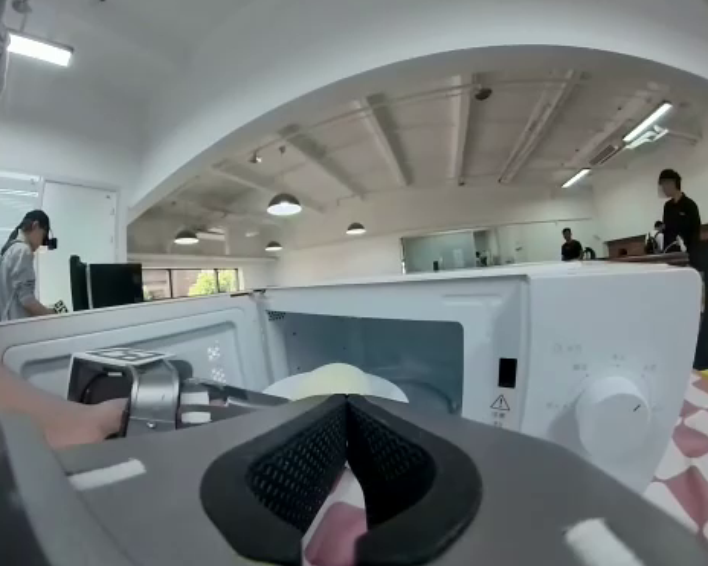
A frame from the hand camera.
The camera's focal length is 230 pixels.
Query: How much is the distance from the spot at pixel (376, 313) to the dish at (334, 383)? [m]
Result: Approximately 0.08 metres.
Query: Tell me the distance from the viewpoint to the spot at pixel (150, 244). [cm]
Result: Approximately 404 centimetres.
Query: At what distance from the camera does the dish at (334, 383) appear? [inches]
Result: Approximately 9 inches.
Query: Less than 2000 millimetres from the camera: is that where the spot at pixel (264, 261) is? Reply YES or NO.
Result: NO.
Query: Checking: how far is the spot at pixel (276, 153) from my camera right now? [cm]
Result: Approximately 332 centimetres.
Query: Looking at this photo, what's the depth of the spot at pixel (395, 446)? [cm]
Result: Approximately 7 centimetres.
